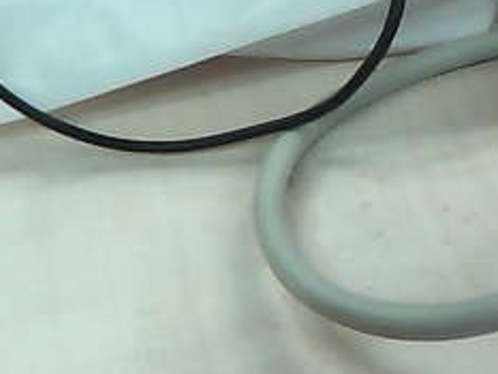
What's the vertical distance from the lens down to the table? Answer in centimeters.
17.2 cm
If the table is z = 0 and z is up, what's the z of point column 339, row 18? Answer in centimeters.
2.6 cm
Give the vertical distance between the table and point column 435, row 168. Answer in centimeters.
0.0 cm
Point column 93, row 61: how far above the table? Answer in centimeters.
2.1 cm
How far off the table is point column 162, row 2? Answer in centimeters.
2.7 cm
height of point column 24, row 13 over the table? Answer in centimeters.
2.5 cm
